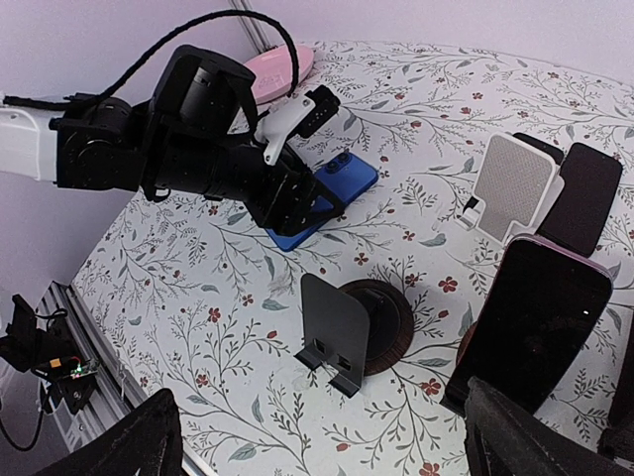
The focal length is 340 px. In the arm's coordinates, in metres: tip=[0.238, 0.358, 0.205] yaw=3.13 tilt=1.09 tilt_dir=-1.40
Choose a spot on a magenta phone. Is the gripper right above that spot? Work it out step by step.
Magenta phone: pixel (549, 295)
Going straight down, the gripper lands at: (401, 427)
Gap right in the picture ≈ 0.109 m
Gap up in the picture ≈ 0.052 m
Picture right, in the arm's axes = (cos(yaw), sin(yaw)) = (cos(3.13), sin(3.13)) = (-1.000, 0.012)
Picture up, in the arm's axes = (-sin(yaw), cos(yaw)) = (-0.012, -1.000)
Move = gap right × picture right + gap up × picture up = 0.109 × (-1.000, 0.012) + 0.052 × (-0.012, -1.000) = (-0.110, -0.051) m
Target = tip + move = (0.238, 0.358) + (-0.110, -0.051) = (0.128, 0.307) m
Distance to move = √((-0.110)² + (-0.051)²) = 0.121 m
Lined up (within 0.02 m)? 0.121 ≥ 0.02, so no
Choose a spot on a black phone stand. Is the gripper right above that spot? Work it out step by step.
Black phone stand: pixel (360, 322)
Going straight down, the gripper lands at: (401, 427)
Gap right in the picture ≈ -0.013 m
Gap up in the picture ≈ 0.072 m
Picture right, in the arm's axes = (cos(yaw), sin(yaw)) = (cos(3.13), sin(3.13)) = (-1.000, 0.012)
Picture up, in the arm's axes = (-sin(yaw), cos(yaw)) = (-0.012, -1.000)
Move = gap right × picture right + gap up × picture up = -0.013 × (-1.000, 0.012) + 0.072 × (-0.012, -1.000) = (0.012, -0.072) m
Target = tip + move = (0.238, 0.358) + (0.012, -0.072) = (0.250, 0.286) m
Distance to move = √(0.012² + (-0.072)²) = 0.073 m
Lined up (within 0.02 m)? 0.073 ≥ 0.02, so no
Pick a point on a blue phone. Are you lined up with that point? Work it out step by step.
Blue phone: pixel (349, 176)
Going straight down, the gripper lands at: (401, 427)
Gap right in the picture ≈ -0.023 m
Gap up in the picture ≈ 0.279 m
Picture right, in the arm's axes = (cos(yaw), sin(yaw)) = (cos(3.13), sin(3.13)) = (-1.000, 0.012)
Picture up, in the arm's axes = (-sin(yaw), cos(yaw)) = (-0.012, -1.000)
Move = gap right × picture right + gap up × picture up = -0.023 × (-1.000, 0.012) + 0.279 × (-0.012, -1.000) = (0.020, -0.279) m
Target = tip + move = (0.238, 0.358) + (0.020, -0.279) = (0.258, 0.079) m
Distance to move = √(0.020² + (-0.279)²) = 0.280 m
Lined up (within 0.02 m)? 0.280 ≥ 0.02, so no
